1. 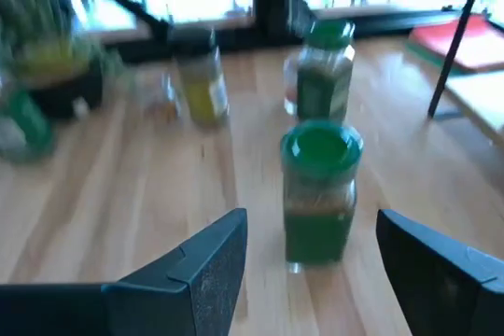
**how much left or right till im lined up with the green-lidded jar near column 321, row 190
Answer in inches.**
Right: 0.4 in

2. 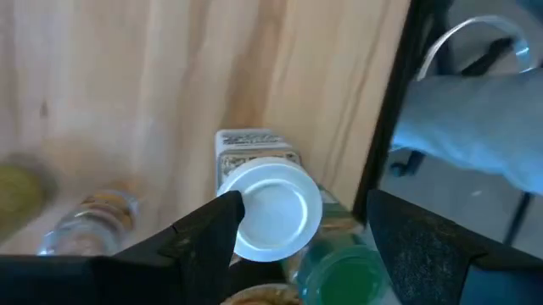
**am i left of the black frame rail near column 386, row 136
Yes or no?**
Yes

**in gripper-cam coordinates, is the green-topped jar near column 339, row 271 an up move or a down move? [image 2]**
Down

